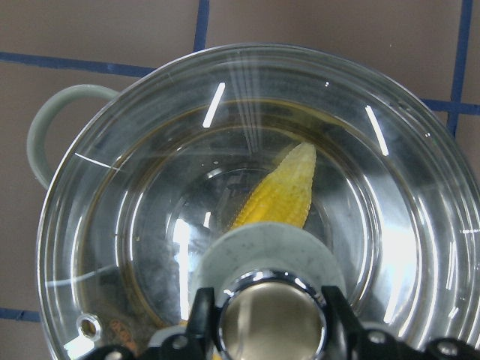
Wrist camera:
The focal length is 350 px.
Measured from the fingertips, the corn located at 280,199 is 8.0 cm away.
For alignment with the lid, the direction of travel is left.
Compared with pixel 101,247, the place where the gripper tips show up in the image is lower.
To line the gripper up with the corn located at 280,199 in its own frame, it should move 1.3 cm right and 4.0 cm up.
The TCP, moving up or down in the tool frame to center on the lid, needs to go 5.1 cm up.
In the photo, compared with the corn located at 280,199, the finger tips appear lower.
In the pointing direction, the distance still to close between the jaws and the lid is 9.6 cm.
